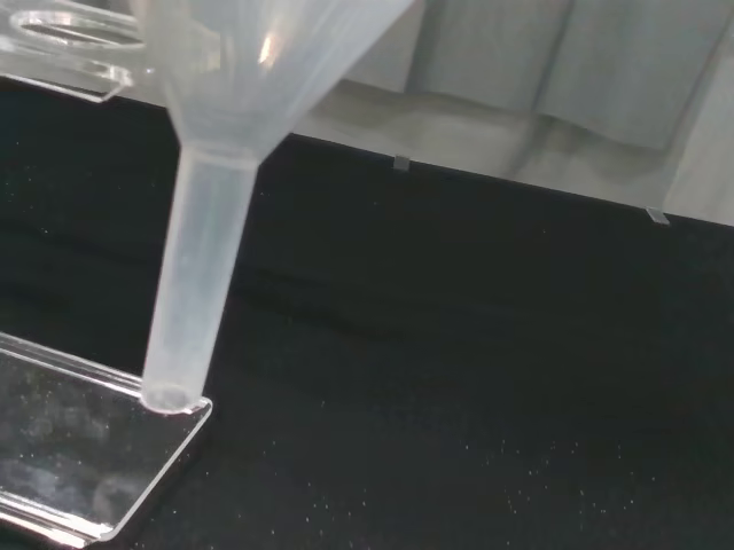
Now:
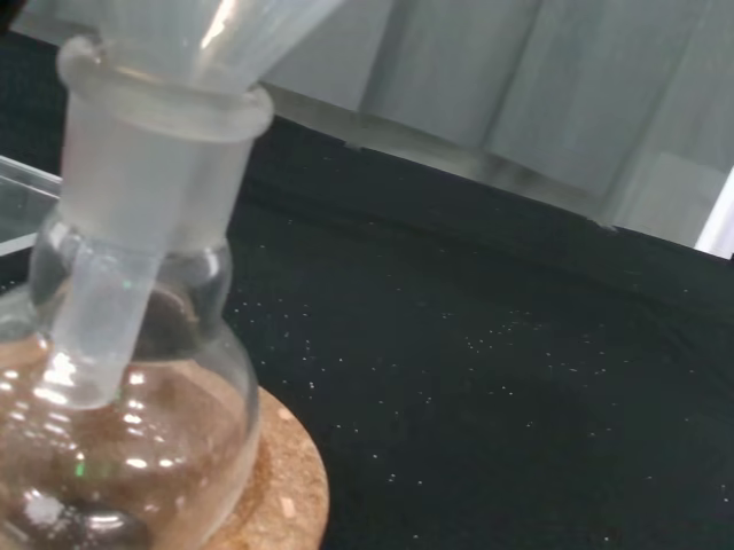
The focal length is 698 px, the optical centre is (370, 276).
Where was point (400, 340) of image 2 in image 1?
[459, 508]
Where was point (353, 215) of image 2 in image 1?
[409, 305]
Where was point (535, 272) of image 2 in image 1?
[582, 342]
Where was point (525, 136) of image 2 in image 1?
[577, 95]
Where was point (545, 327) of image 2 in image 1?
[589, 440]
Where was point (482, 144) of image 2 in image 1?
[532, 108]
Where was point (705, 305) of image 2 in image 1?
out of view
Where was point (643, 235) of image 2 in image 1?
[698, 223]
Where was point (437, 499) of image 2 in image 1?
out of view
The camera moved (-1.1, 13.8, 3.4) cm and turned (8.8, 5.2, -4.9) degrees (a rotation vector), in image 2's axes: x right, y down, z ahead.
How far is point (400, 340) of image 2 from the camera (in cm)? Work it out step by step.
In image 1: (459, 508)
Lens distortion: small
With the camera's turn undone = (459, 508) rotated by (-8.8, -5.2, 4.9) degrees = (373, 637)
Parallax in y = 637 − 340 = 297 px
Pixels from centre = 637 − 276 = 361 px
Depth = (focal length × move down − pixels from centre × move ahead) ÷ parallax = (698 × 13.8 − 361 × 3.4) ÷ 297 = (9632.4 − 1227.4) ÷ 297 = 8405 ÷ 297 = 28.3 cm
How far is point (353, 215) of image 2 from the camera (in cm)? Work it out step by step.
In image 1: (409, 305)
Lens distortion: small
With the camera's turn undone = (409, 305) rotated by (-8.8, -5.2, 4.9) degrees = (338, 414)
Parallax in y = 414 − 215 = 199 px
Pixels from centre = 414 − 276 = 138 px
Depth = (focal length × move down − pixels from centre × move ahead) ÷ parallax = (698 × 13.8 − 138 × 3.4) ÷ 199 = (9632.4 − 469.2) ÷ 199 = 9163.2 ÷ 199 = 46.0 cm
